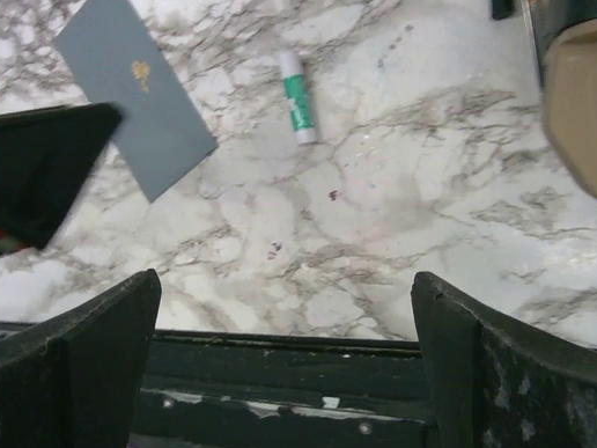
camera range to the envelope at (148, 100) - 483 mm
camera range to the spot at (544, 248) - 363 mm
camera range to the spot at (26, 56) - 541 mm
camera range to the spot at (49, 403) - 86 mm
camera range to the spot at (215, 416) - 517 mm
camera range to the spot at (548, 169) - 353 mm
